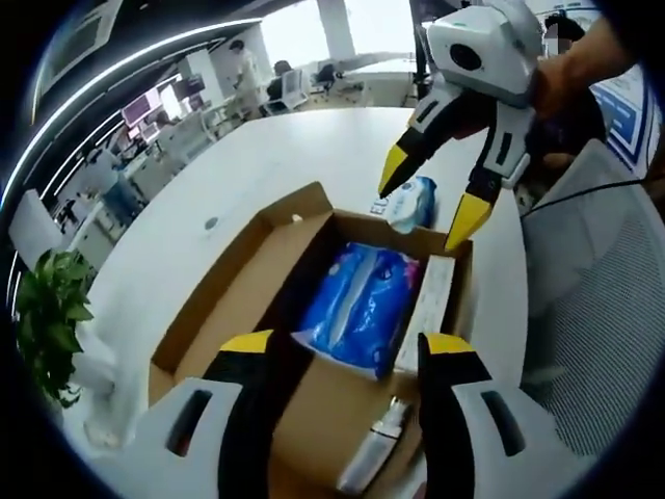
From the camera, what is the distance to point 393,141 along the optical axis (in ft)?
1.69

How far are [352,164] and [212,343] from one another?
1.403ft

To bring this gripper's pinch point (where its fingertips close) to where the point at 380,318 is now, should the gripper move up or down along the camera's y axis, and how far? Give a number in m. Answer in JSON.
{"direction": "down", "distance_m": 0.022}

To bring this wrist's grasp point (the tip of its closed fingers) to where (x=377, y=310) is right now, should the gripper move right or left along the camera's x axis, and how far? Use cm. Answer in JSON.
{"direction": "right", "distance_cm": 3.6}

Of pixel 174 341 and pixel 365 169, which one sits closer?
pixel 174 341

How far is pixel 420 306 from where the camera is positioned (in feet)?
0.60

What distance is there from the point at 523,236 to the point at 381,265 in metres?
0.26

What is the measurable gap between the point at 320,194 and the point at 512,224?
312 millimetres

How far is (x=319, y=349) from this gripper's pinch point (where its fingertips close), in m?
0.08

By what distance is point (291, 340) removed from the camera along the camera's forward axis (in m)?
0.20

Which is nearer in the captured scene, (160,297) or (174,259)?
(160,297)

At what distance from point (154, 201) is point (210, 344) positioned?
0.81 m

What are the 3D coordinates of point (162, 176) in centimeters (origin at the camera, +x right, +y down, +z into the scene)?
(-238.3, -86.3, 210.7)

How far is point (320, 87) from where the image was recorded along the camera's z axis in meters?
3.67

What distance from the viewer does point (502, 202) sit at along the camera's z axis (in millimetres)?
319

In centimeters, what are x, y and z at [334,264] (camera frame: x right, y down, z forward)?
(-0.9, 2.5, 24.0)

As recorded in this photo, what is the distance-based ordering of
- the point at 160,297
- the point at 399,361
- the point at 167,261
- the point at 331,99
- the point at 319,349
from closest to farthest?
1. the point at 399,361
2. the point at 319,349
3. the point at 160,297
4. the point at 167,261
5. the point at 331,99

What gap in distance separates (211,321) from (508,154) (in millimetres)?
362

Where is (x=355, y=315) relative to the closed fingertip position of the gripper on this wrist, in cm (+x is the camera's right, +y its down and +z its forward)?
(1.5, 1.8, 7.1)

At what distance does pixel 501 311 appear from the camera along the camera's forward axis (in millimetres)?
210

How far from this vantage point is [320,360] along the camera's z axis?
0.22m

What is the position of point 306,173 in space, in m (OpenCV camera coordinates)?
(-0.081, -0.155, 0.480)

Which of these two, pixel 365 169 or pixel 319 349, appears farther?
pixel 365 169

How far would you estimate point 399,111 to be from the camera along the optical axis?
0.67 metres

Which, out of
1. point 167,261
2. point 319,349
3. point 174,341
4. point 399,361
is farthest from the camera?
point 167,261

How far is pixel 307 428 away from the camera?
0.17 m

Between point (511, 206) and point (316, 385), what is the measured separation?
41.5 centimetres
